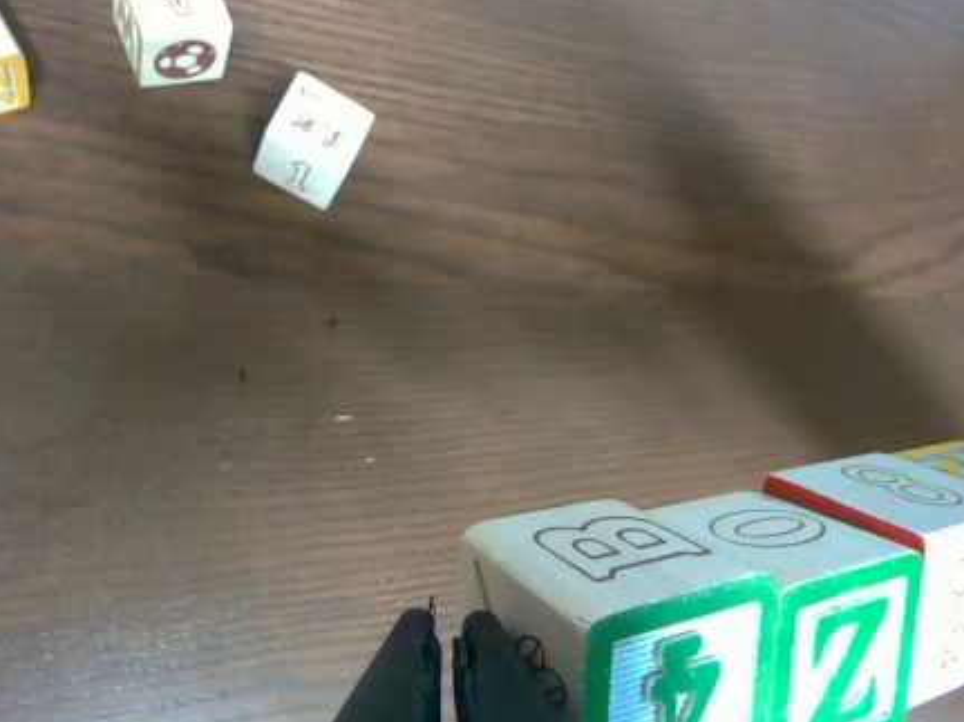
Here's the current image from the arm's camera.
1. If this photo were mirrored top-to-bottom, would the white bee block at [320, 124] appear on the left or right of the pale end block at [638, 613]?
left
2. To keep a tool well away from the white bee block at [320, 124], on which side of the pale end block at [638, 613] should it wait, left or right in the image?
right
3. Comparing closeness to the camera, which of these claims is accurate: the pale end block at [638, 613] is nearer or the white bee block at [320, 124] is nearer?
the pale end block is nearer
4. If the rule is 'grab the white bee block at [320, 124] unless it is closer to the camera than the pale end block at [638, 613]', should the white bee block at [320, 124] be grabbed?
yes
